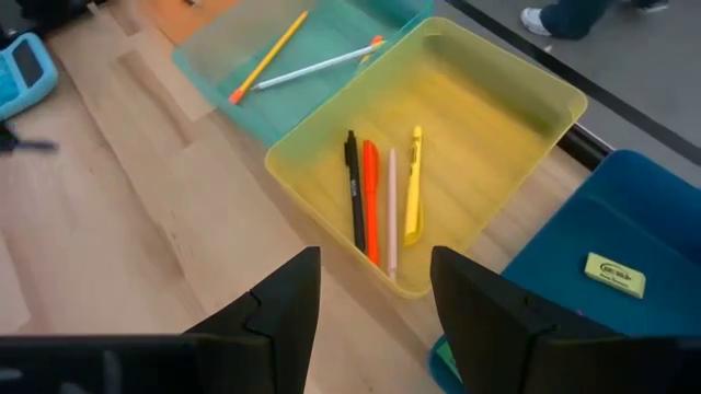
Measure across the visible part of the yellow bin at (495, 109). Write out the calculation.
Real size ≈ 20.2 cm
Edge pixels: (358, 75), (501, 205)
Apparent size = sqrt((501 - 358)^2 + (205 - 75)^2) = 193 px
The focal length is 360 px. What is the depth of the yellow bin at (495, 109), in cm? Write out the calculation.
Distance from the camera = focal length * real size / apparent size = 360 * 20.2 / 193 = 37.7 cm
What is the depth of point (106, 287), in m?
0.35
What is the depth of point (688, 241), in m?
0.31
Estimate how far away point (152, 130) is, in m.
0.44
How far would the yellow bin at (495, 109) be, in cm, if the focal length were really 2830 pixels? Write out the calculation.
Distance from the camera = focal length * real size / apparent size = 2830 * 20.2 / 193 = 296.2 cm
